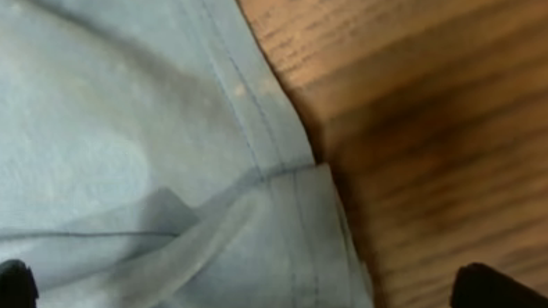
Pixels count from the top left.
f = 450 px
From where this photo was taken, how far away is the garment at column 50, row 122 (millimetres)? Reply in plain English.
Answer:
151 millimetres, roughly.
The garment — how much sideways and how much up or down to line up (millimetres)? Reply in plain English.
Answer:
I'd say 65 millimetres left and 8 millimetres up.
